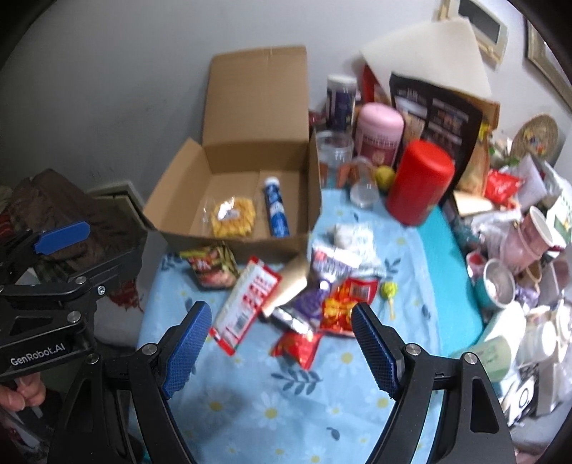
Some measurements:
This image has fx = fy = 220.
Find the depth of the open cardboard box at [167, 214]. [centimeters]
Roughly 33.2 centimeters
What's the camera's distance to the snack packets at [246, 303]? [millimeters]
Roughly 280 millimeters
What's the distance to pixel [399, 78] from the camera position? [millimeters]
Roughly 323 millimeters
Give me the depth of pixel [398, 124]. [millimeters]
Roughly 365 millimeters
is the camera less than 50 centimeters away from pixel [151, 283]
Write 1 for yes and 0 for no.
0
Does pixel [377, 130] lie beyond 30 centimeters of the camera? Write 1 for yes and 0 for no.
1
